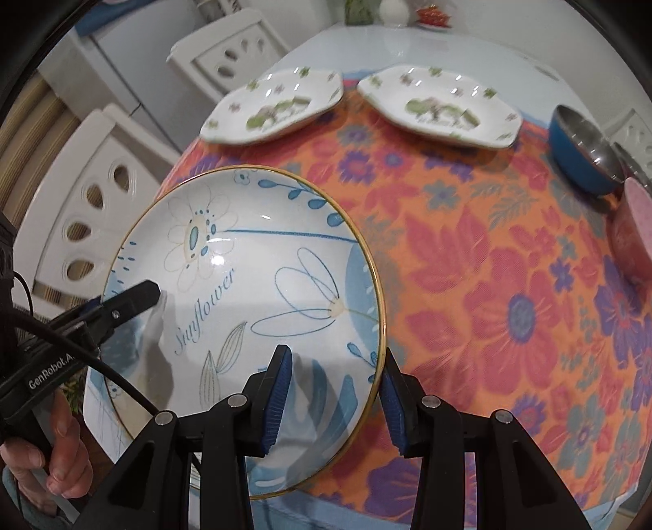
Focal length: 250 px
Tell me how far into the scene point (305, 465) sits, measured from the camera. Around 9.7 centimeters.
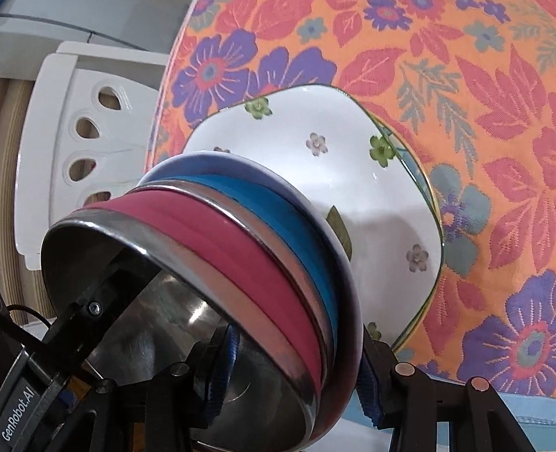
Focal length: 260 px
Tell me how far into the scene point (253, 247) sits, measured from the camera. Around 7.5 centimeters.
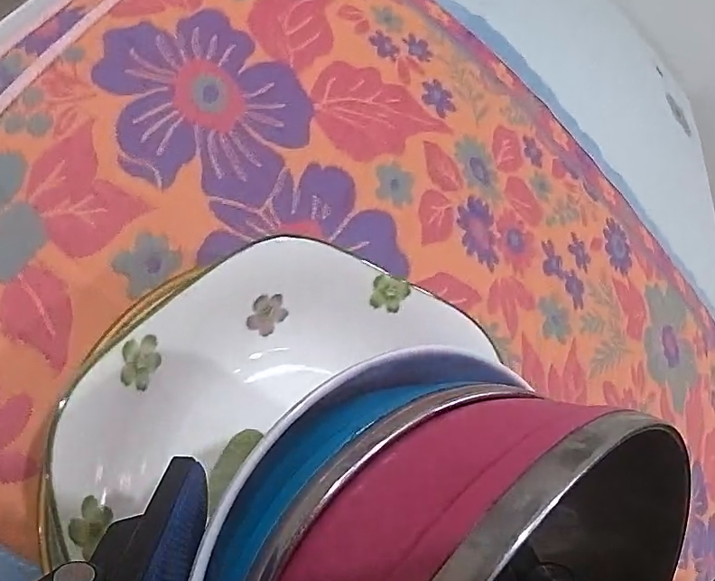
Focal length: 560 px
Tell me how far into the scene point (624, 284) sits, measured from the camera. Around 44.3 centimeters.
